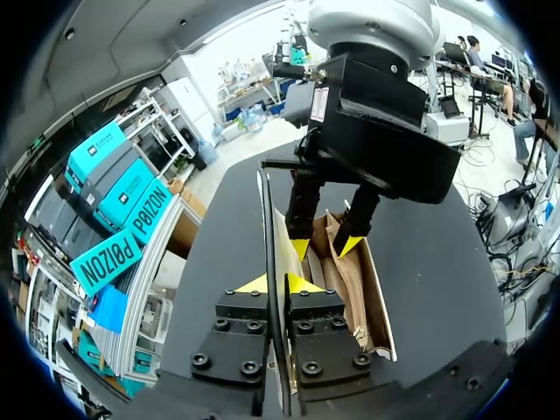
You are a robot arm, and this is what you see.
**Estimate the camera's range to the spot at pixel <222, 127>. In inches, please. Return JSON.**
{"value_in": 168.2}

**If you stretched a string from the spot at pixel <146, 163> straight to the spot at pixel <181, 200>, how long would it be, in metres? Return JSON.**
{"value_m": 2.055}

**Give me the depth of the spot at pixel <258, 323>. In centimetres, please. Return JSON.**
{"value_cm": 6.8}

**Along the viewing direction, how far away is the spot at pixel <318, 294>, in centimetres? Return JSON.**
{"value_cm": 8.5}

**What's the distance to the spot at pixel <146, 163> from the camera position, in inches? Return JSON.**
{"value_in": 87.8}

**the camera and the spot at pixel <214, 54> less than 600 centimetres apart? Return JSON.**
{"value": true}

